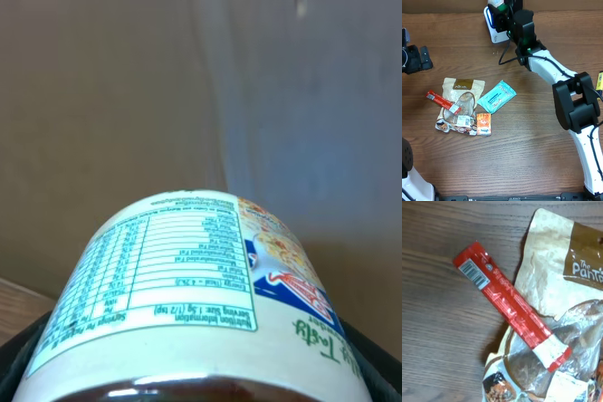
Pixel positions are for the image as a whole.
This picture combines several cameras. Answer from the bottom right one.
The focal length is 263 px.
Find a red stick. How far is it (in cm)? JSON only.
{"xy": [510, 309], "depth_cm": 27.0}
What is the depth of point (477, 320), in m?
0.290
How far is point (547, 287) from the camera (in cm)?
26.3
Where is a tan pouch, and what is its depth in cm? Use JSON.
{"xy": [594, 277], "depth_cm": 26.6}
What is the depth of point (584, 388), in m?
0.286
